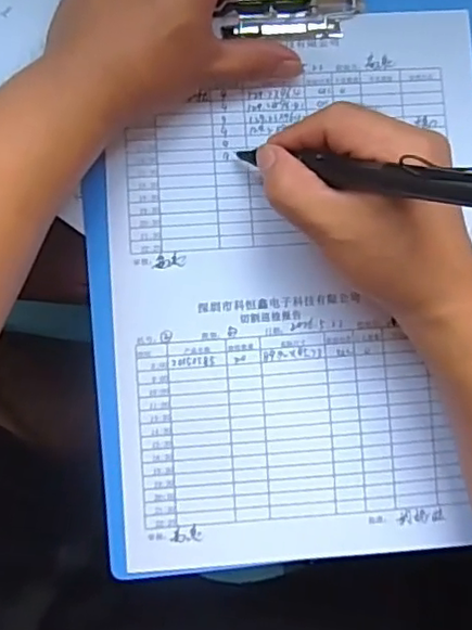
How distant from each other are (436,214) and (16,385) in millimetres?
364

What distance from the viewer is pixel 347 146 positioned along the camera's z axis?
0.973ft

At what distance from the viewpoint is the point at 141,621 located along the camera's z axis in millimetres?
448

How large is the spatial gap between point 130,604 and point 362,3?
0.39 m

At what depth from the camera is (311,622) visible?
46.8cm

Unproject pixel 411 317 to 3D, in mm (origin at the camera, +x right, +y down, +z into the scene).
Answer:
(82, 0, 311)

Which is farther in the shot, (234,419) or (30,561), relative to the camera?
(30,561)

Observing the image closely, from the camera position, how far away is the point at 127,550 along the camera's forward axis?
1.230ft

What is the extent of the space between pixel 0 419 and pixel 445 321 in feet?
1.18

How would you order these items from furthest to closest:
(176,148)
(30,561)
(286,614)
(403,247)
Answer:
(30,561)
(286,614)
(176,148)
(403,247)

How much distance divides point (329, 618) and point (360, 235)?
0.29 meters

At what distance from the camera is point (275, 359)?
0.36 meters

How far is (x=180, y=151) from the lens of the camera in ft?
1.17

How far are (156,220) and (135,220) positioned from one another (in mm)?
12

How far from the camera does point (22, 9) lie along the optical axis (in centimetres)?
34.7

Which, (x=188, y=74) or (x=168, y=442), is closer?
(x=188, y=74)

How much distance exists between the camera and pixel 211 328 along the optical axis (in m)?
0.36

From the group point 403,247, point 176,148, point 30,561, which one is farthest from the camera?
point 30,561

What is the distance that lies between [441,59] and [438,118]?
35 mm

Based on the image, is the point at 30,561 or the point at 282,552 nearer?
the point at 282,552

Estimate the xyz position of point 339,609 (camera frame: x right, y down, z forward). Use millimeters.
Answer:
(68, 189, 469)

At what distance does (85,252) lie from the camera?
0.35 meters

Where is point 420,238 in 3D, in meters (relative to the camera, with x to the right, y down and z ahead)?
(0.084, -0.035, 0.297)
